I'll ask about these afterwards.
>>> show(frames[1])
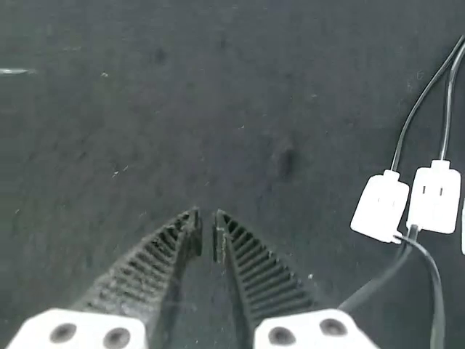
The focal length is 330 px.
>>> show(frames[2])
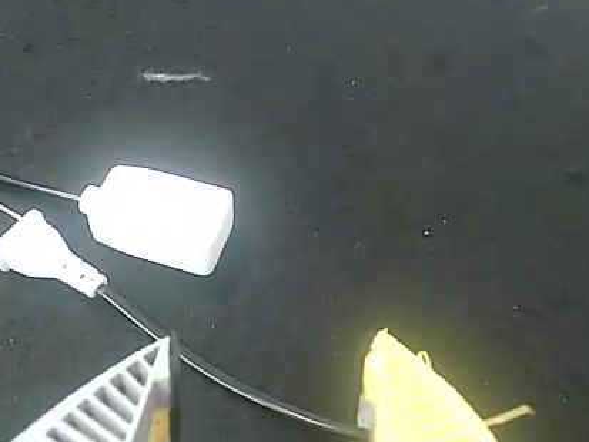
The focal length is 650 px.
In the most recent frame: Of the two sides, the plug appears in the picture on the left.
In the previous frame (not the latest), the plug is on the right.
